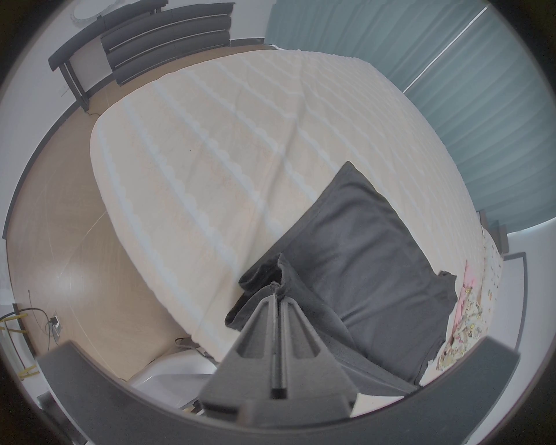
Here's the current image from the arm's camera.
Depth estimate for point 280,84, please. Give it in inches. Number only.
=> 11.0
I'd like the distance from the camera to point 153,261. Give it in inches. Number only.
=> 6.0
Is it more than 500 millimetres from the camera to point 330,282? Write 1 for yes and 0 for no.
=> 0
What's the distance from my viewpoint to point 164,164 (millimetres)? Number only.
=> 178
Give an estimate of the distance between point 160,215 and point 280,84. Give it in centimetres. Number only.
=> 37.3
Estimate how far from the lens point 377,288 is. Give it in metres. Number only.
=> 0.207
